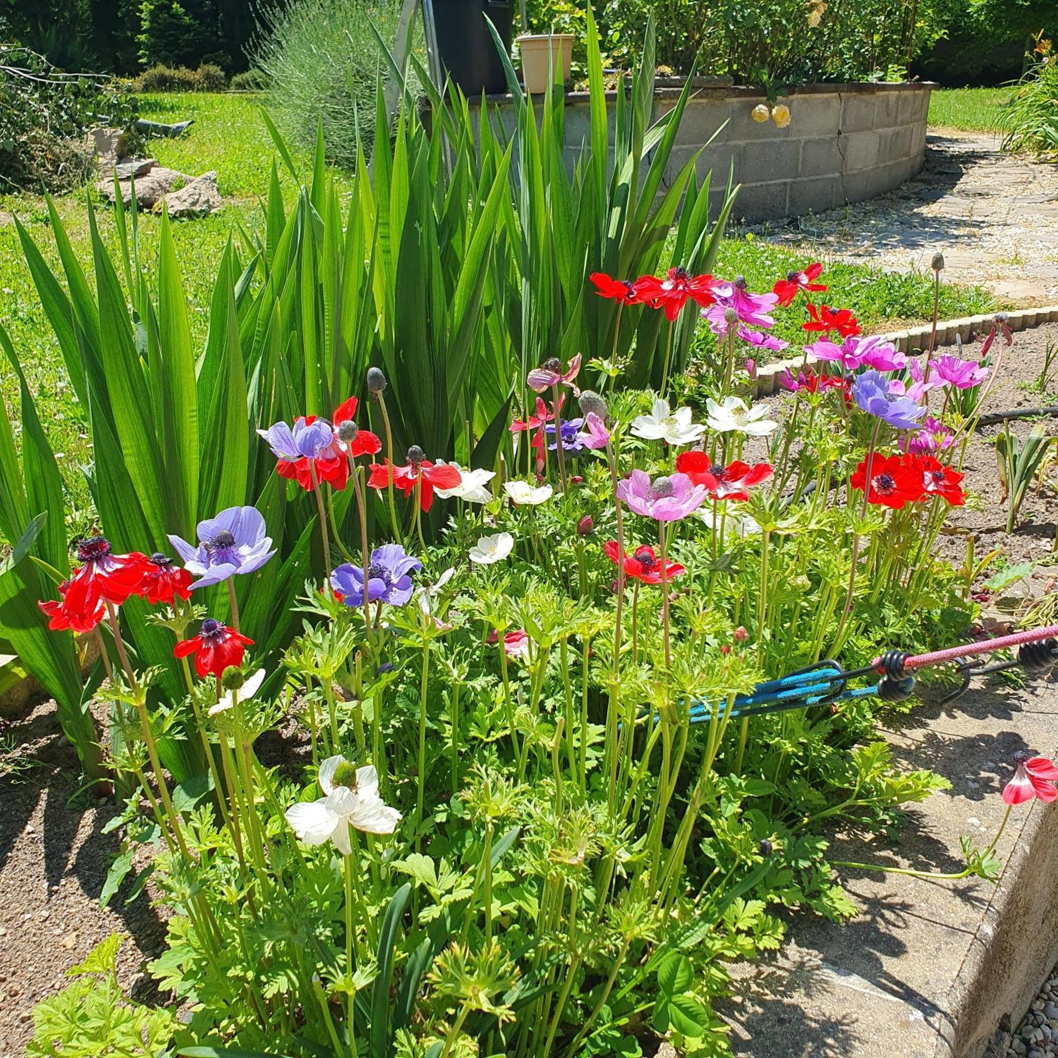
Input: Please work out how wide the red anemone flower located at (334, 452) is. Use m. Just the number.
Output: 0.062
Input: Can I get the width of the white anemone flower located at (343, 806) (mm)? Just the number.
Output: 58
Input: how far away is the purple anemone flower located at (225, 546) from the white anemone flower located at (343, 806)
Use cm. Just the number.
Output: 22.0
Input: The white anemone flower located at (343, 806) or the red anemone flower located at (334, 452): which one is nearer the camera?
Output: white anemone flower
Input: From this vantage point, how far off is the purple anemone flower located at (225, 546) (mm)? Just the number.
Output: 1056
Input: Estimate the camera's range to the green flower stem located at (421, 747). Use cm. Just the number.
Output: 115.9
